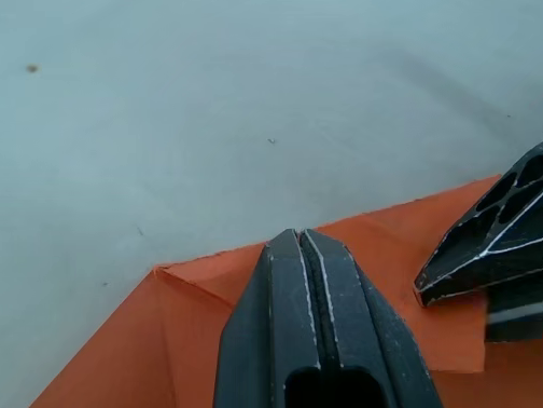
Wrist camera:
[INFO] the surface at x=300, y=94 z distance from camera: 14.8 centimetres
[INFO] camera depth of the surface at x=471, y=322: 8.9 centimetres
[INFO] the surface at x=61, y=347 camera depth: 9.2 centimetres
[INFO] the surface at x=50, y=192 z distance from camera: 11.8 centimetres
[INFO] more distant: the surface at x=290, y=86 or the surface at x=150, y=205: the surface at x=290, y=86
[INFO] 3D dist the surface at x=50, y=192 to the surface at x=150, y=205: 2.9 centimetres
